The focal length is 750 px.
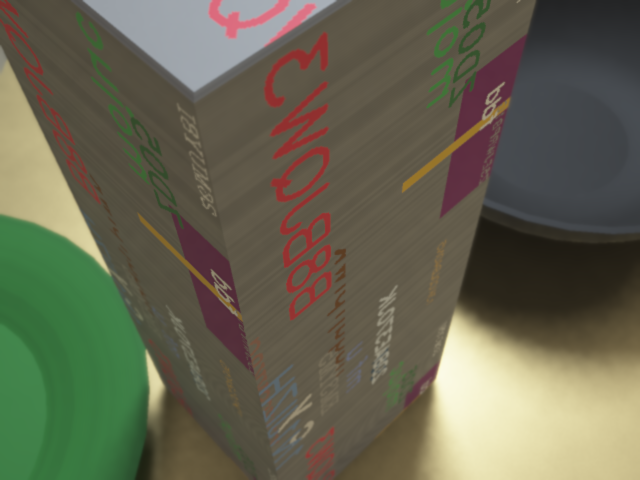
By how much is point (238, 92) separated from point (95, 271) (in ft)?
0.743

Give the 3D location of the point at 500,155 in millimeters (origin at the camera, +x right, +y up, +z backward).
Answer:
(84, 40, -353)

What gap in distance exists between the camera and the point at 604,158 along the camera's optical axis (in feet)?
1.151

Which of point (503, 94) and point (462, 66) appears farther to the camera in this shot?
point (503, 94)

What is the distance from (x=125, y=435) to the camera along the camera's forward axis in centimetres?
26.9

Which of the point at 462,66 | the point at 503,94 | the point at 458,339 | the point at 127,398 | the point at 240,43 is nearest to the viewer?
the point at 240,43

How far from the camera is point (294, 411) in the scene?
0.637ft

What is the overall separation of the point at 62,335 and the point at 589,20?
0.292 metres

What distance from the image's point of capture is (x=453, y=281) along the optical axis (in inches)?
8.90

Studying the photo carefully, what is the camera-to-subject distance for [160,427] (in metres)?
0.286

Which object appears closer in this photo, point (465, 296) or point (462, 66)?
point (462, 66)

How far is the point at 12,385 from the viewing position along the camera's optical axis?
293 millimetres

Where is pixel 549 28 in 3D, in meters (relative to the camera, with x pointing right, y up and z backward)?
(0.117, 0.108, -0.384)

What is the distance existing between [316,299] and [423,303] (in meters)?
0.066

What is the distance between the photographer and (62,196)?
0.350 meters

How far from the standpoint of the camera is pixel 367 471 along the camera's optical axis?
275 mm

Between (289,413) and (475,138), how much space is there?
83 mm

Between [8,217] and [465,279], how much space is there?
0.646 feet

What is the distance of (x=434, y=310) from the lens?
23.1cm

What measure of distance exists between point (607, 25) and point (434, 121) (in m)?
0.275

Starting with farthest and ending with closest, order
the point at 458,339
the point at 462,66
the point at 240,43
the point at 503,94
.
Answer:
1. the point at 458,339
2. the point at 503,94
3. the point at 462,66
4. the point at 240,43

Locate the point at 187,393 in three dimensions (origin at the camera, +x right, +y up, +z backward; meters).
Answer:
(-0.045, -0.052, -0.258)

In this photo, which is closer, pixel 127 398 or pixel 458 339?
pixel 127 398
